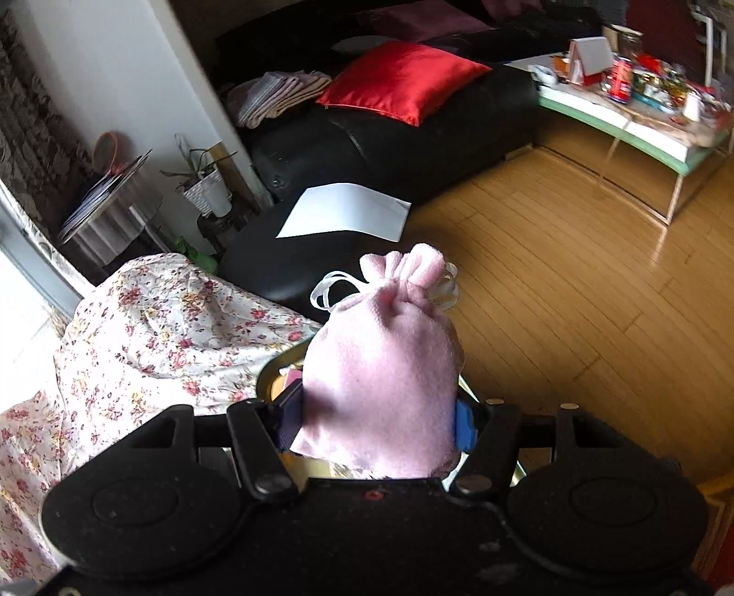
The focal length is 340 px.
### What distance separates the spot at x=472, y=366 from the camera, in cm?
Approx. 71.1 centimeters.

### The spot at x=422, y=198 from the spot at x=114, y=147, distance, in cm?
Approx. 99.4 centimeters.

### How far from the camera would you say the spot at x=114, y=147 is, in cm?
Approx. 73.1 centimeters.

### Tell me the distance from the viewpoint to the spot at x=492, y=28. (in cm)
Approx. 141.2 centimeters.

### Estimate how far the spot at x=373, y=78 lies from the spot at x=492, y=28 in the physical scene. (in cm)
Approx. 126.4 centimeters.

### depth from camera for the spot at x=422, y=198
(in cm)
Approx. 103.4 centimeters.

